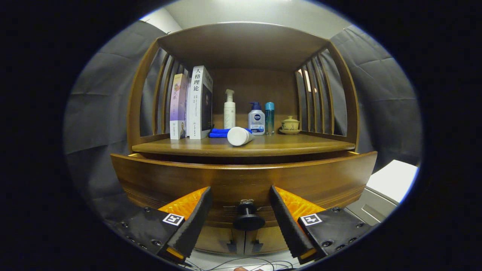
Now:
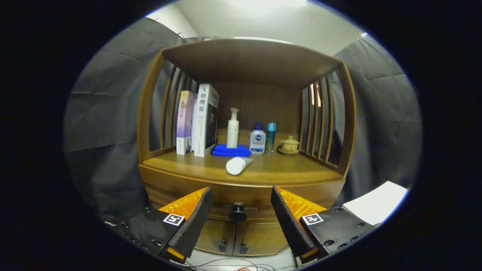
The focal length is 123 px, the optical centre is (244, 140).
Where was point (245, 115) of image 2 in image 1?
[241, 100]
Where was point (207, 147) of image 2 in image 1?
[203, 130]
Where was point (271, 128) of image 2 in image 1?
[269, 108]
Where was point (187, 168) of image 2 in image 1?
[182, 146]
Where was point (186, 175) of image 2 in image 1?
[181, 154]
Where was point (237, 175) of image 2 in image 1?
[241, 146]
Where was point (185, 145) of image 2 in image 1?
[180, 130]
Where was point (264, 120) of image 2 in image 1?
[261, 101]
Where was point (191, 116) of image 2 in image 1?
[184, 98]
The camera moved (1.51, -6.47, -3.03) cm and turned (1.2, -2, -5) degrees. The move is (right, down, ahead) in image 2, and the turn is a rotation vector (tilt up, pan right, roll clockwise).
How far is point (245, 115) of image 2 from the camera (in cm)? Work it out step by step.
Same point in image 1: (241, 100)
Lens distortion: too large to triangulate
Depth: about 53.9 cm
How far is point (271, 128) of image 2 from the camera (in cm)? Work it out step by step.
Same point in image 1: (269, 108)
Lens distortion: too large to triangulate
Depth: about 45.4 cm
